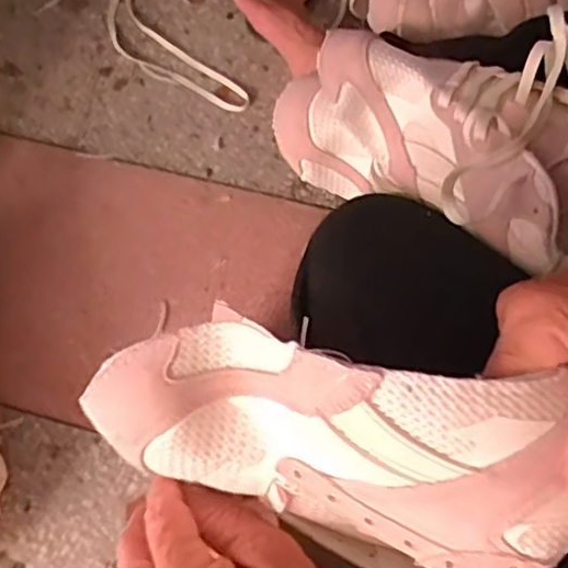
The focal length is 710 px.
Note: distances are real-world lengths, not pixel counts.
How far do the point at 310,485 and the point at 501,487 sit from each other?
0.260 feet

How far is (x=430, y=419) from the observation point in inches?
9.67

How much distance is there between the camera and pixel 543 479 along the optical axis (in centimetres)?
24.4

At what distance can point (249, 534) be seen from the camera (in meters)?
0.312

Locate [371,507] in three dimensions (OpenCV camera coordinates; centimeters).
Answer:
(3.3, 8.4, 27.4)

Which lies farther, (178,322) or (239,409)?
(178,322)

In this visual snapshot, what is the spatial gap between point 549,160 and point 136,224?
55.4 centimetres

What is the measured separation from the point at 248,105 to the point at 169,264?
8.82 inches

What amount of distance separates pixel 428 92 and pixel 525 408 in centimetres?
25.6

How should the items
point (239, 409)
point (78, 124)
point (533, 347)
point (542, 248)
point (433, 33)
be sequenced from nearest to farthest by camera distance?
point (533, 347)
point (239, 409)
point (542, 248)
point (433, 33)
point (78, 124)

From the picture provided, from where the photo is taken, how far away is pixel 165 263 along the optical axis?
835 mm

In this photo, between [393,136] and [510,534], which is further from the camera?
[393,136]

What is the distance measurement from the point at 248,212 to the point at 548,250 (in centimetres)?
47.2

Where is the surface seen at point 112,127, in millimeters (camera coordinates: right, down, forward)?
(-214, -195, 884)

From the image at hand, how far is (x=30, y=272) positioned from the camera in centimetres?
85.3

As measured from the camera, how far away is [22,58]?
917 mm

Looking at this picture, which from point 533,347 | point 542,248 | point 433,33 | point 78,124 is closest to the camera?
point 533,347

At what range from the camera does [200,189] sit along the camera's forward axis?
854 millimetres

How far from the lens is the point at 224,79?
896 mm

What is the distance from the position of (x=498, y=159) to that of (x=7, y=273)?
634 millimetres

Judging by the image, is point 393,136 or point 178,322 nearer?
point 393,136

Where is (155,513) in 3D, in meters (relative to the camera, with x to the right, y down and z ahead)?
(-0.056, 0.099, 0.320)

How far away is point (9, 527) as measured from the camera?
761 millimetres
